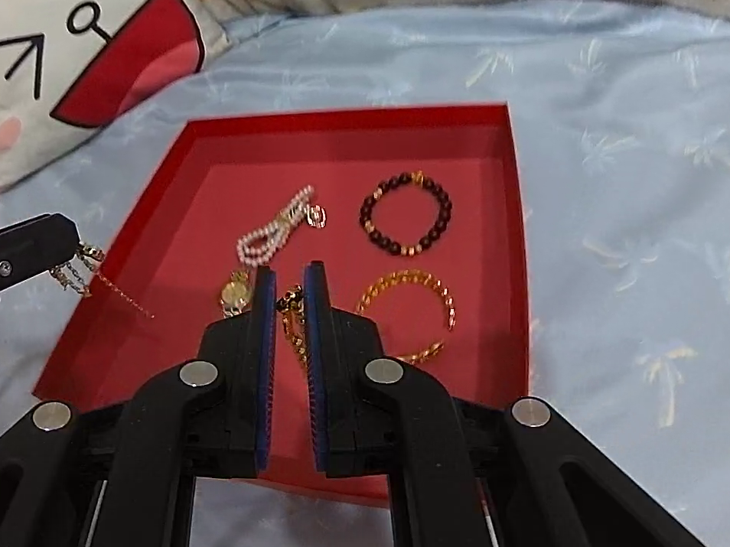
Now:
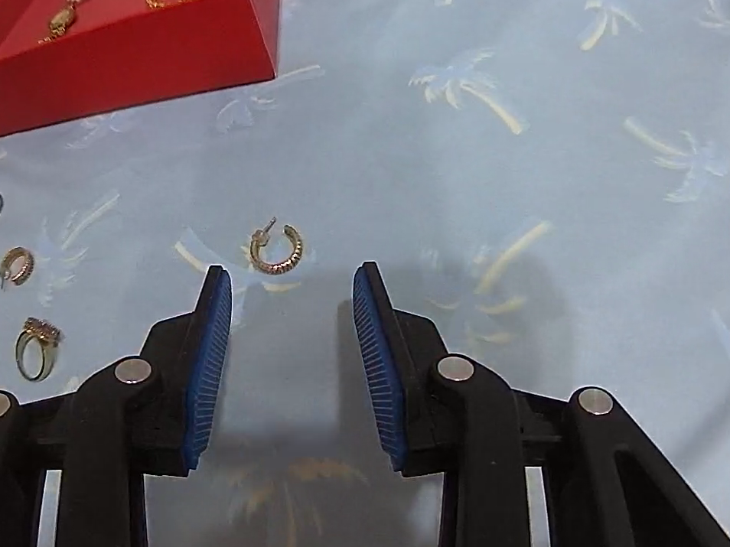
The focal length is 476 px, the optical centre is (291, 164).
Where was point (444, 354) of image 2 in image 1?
on the gripper
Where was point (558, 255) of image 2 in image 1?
out of view
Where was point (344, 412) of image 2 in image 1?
out of view
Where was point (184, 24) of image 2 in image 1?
hidden
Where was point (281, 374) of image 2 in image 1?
out of view
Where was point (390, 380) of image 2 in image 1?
on the gripper
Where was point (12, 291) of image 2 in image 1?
out of view
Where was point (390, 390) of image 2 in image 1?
on the gripper
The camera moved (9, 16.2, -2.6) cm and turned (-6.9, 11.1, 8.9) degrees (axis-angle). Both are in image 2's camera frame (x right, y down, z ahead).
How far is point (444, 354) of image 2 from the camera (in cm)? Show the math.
Same point in image 1: it moves with the camera, so can't triangulate
Depth ≈ 8.5 cm
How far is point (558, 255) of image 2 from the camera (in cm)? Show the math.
Same point in image 1: out of view, so can't triangulate
Depth ≈ 13.2 cm
